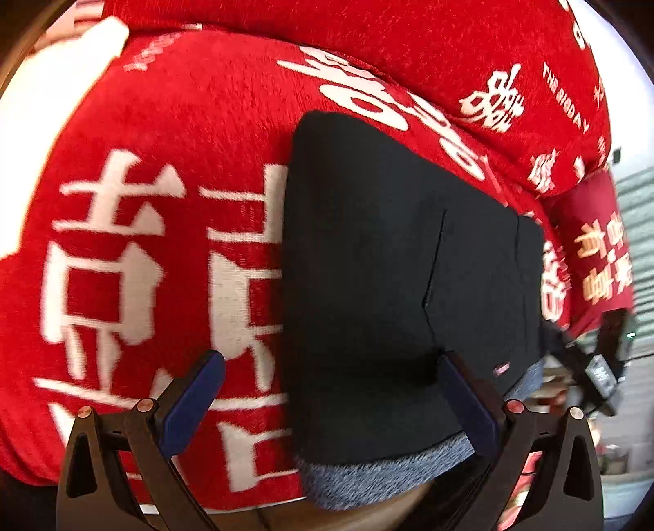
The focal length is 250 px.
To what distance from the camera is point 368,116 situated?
229 mm

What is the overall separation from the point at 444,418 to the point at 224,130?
0.736 feet

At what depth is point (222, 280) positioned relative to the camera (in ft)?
0.401

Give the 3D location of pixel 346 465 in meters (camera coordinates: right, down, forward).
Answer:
(0.008, 0.087, 0.095)

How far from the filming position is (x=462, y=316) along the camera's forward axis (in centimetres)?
12.7

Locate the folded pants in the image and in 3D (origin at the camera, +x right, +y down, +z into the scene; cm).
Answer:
[388, 286], at (2.7, 0.4, 11.2)

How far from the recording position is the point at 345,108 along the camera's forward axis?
21.6 centimetres

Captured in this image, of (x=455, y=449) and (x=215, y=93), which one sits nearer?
(x=455, y=449)

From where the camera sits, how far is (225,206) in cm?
13.1

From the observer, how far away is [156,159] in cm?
11.6

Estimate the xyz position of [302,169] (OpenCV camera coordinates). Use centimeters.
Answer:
(-1.4, -5.8, 12.7)

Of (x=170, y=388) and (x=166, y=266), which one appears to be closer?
(x=170, y=388)

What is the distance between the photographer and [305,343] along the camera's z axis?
0.109m

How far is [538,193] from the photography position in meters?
0.573

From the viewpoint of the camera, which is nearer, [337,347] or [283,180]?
[337,347]

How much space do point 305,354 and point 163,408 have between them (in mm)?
65

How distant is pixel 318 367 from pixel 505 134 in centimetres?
61.8

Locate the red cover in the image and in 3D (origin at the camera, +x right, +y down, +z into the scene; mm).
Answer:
(164,123), at (-114, -107, 123)

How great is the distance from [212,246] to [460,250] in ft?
0.453
